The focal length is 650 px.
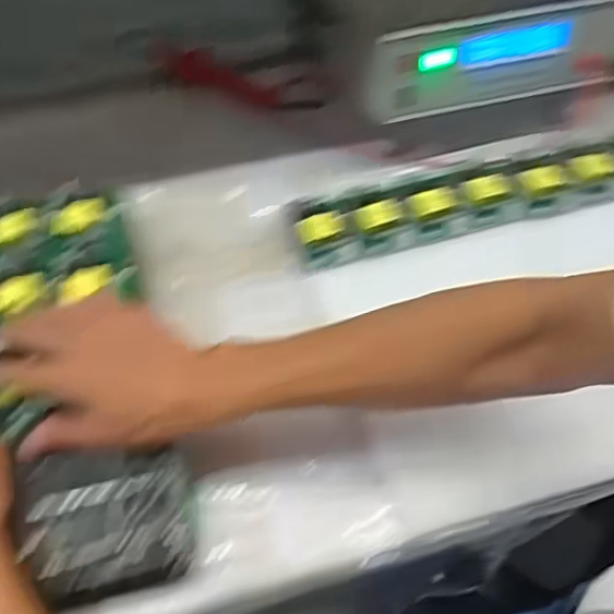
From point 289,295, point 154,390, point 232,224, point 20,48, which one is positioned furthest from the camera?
point 20,48

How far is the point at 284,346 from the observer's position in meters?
0.460

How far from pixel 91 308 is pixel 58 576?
190 mm

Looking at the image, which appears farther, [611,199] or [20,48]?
[20,48]

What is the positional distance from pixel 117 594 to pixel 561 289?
14.19 inches

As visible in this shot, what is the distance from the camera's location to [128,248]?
2.124 feet

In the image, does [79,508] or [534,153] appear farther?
[534,153]

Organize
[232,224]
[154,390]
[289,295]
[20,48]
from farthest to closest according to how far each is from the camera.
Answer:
1. [20,48]
2. [232,224]
3. [289,295]
4. [154,390]

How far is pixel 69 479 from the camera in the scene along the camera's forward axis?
0.461 metres

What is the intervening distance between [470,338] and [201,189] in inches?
15.26

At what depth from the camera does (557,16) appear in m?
0.646

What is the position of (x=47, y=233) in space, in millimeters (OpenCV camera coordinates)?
(-234, -66, 594)

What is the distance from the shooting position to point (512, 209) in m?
0.648

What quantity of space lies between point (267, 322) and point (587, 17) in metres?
0.428

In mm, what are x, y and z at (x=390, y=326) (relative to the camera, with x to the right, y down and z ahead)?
(57, 13, 446)

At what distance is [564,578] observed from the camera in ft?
2.210

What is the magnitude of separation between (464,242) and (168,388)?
0.345m

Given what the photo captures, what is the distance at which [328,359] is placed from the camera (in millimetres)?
448

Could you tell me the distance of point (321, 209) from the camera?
2.146ft

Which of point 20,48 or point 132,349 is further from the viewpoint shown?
point 20,48

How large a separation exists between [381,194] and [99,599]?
0.455 metres

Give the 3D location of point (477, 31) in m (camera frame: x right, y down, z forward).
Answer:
(0.161, -0.260, 0.634)

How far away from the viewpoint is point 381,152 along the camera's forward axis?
2.484 ft
